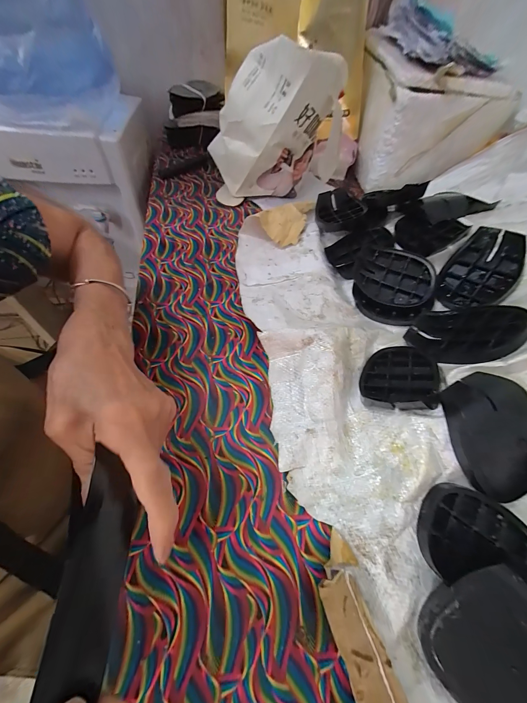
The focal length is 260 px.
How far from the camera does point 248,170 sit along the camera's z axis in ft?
1.749

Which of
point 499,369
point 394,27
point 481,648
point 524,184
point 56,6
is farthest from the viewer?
point 394,27

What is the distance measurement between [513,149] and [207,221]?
0.633 metres

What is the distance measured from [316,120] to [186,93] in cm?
41.0

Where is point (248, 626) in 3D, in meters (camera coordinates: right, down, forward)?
(-0.013, 0.239, 0.228)

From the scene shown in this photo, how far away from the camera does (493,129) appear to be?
56.9 centimetres

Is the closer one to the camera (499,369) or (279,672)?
(279,672)

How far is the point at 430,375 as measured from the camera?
0.319m

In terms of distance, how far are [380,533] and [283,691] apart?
5.66 inches

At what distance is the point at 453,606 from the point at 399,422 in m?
0.154

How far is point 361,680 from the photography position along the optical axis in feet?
0.647

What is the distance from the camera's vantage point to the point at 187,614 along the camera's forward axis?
0.231m

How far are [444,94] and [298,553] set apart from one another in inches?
31.79

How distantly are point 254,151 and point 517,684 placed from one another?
2.422 ft

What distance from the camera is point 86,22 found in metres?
0.447

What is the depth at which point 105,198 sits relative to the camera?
0.587m

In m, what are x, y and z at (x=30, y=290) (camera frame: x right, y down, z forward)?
(-0.925, -0.239, 1.042)

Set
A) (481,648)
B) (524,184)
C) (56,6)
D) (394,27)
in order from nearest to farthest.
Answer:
1. (481,648)
2. (56,6)
3. (524,184)
4. (394,27)

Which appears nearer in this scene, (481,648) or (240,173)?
(481,648)

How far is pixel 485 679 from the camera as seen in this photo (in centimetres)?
20.5

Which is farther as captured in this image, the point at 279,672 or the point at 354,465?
the point at 354,465

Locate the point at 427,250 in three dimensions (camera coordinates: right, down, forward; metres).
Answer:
(0.278, -0.170, 0.451)

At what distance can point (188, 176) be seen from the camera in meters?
0.623
